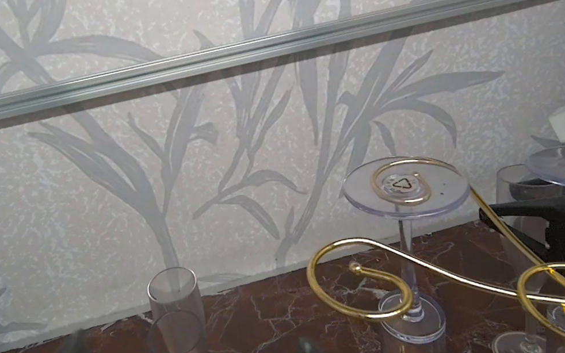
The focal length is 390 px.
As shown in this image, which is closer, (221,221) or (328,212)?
(221,221)

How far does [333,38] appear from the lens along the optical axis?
2.076 ft

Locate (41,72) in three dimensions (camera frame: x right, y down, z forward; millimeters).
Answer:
(-358, -144, 506)

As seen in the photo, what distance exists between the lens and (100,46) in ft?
1.73

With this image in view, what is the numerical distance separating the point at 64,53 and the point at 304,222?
1.675ft

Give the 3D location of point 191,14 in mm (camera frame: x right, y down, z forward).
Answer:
(-138, -233, 563)

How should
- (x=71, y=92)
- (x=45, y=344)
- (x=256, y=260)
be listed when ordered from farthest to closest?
(x=256, y=260) → (x=45, y=344) → (x=71, y=92)

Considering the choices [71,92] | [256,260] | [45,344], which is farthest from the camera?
[256,260]

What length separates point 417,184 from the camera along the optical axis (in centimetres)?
27.9

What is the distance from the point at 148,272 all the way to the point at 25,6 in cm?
46.7

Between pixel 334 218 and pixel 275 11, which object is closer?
pixel 275 11

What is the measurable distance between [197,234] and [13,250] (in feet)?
1.05

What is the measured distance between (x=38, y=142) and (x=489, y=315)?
2.327 ft

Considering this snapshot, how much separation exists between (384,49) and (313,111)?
0.15m

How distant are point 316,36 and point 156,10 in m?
0.25

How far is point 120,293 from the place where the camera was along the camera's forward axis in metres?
0.69

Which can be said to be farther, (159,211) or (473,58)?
(473,58)

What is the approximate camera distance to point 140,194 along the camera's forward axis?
634 mm

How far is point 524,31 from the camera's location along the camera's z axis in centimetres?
79.4

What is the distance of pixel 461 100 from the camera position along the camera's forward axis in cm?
80.4

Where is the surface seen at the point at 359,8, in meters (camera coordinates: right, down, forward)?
(0.120, -0.259, 0.663)

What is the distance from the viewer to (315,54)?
0.66 m

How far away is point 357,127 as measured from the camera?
747mm
